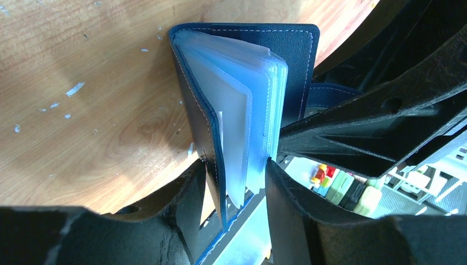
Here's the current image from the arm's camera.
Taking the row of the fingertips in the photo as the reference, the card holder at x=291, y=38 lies above it.
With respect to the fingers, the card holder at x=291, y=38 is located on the right.
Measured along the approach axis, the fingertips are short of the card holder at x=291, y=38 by 41 millimeters.
